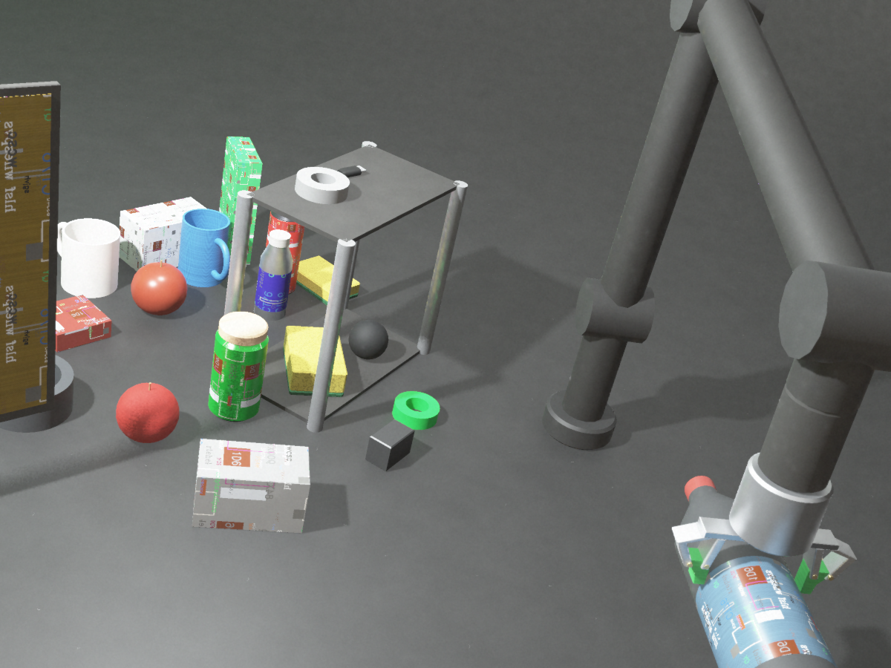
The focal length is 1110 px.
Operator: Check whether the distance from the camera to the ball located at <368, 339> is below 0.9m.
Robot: no
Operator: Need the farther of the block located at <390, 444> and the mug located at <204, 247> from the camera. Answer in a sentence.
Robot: The mug is more distant.
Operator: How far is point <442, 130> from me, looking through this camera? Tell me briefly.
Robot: About 2.43m from the camera.
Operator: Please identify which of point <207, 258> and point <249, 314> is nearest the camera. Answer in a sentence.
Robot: It's point <249, 314>.
